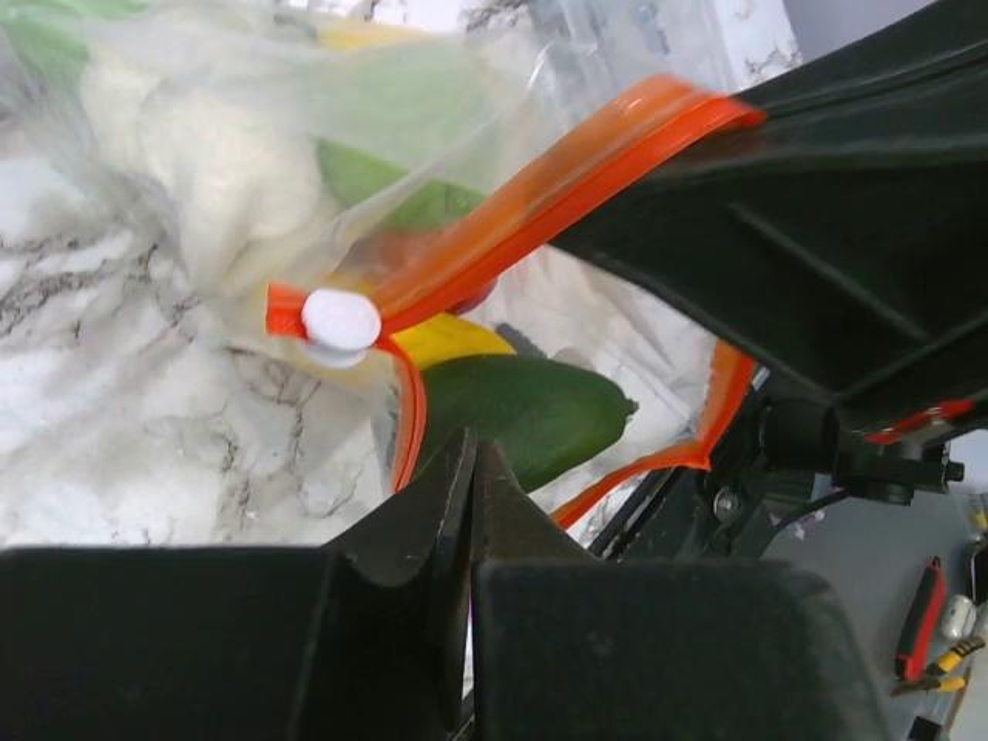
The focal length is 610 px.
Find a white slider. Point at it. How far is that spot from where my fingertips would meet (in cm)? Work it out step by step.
Where the fingertips would meet: at (472, 454), depth: about 14.9 cm
White slider: at (341, 320), depth: about 12.1 cm
Forward = object depth - fingertip depth = 12.1 - 14.9 = -2.8 cm
Right of the fingertips: about -2.5 cm
Down from the fingertips: about -3.0 cm
Total distance = sqrt(forward^2 + right^2 + down^2) = sqrt((-2.8)^2 + (-2.5)^2 + (-3.0)^2) = 4.8 cm
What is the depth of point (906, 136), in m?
0.092
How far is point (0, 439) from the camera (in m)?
0.241
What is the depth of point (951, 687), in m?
0.733
